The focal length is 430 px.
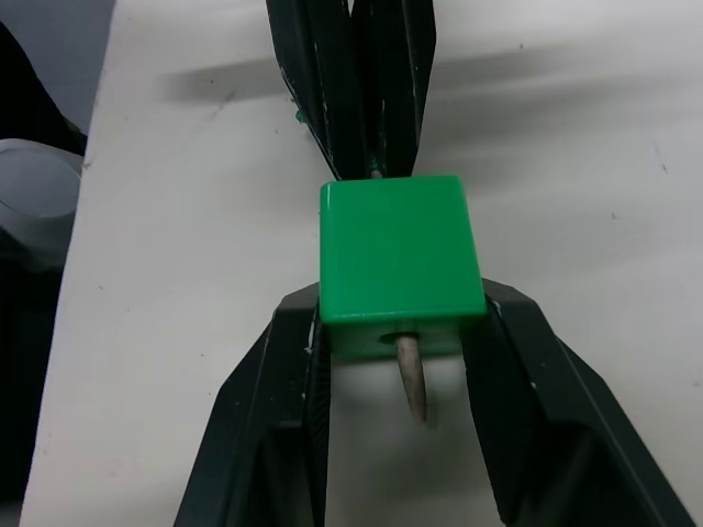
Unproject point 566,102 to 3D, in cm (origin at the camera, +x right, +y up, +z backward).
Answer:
(6.8, 4.9, -13.4)

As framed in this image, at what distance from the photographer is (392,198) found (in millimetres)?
82

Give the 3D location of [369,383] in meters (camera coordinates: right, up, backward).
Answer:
(0.004, -0.028, -0.096)

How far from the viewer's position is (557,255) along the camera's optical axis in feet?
0.36

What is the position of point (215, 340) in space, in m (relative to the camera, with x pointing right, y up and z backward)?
(-0.033, -0.020, -0.106)

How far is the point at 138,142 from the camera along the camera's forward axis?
0.14 m

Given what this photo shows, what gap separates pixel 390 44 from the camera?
0.288 ft

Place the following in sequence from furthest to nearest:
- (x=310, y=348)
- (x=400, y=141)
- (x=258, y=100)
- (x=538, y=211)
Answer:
(x=258, y=100) → (x=538, y=211) → (x=400, y=141) → (x=310, y=348)

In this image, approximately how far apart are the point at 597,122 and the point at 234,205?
112mm

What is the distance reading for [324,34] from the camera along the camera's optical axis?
8.7 cm

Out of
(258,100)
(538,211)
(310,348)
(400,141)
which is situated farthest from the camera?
(258,100)

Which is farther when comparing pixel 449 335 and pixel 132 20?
pixel 132 20

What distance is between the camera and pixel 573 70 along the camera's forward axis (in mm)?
139

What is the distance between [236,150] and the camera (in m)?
0.13

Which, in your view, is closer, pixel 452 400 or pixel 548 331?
pixel 548 331

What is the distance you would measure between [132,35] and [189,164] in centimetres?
7.2

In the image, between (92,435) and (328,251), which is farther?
(92,435)

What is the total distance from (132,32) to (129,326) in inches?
4.77

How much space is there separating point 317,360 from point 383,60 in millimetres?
62

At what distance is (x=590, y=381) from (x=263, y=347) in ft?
0.16

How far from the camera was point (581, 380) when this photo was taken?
2.43 inches

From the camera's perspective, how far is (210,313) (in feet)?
0.36

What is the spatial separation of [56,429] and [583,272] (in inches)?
5.28
